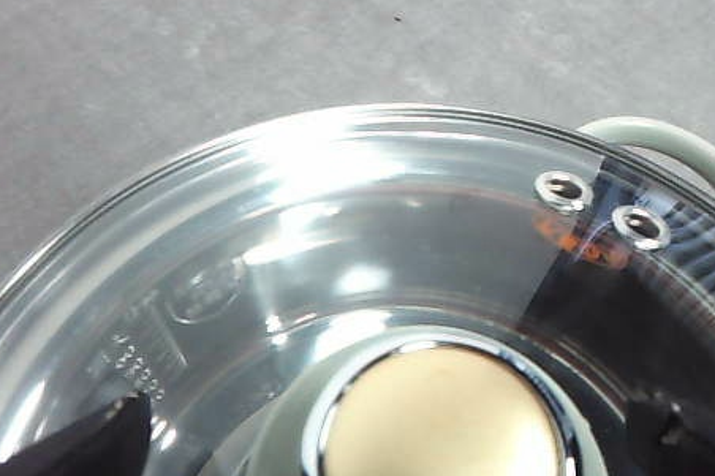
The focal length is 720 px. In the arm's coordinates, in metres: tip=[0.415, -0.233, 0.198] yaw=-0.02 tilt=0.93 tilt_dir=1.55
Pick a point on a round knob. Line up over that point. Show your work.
Round knob: at (443, 473)
Going straight down, the gripper lands at: (391, 410)
Offset right in the image ≈ 0.008 m
Offset up in the image ≈ -0.015 m
Image right, in the arm's axes = (cos(yaw), sin(yaw)) = (cos(-0.02), sin(-0.02)) = (1.000, -0.020)
Image up, in the arm's axes = (-sin(yaw), cos(yaw)) = (0.020, 1.000)
Move = offset right × image right + offset up × image up = 0.008 × (1.000, -0.020) + (-0.015) × (0.020, 1.000) = (0.008, -0.015) m
Goal = tip + move = (0.415, -0.233) + (0.008, -0.015) = (0.423, -0.248) m
Length of the move = √(0.008² + (-0.015)²) = 0.017 m
Already lined up (within 0.02 m)? 0.017 < 0.02, so yes
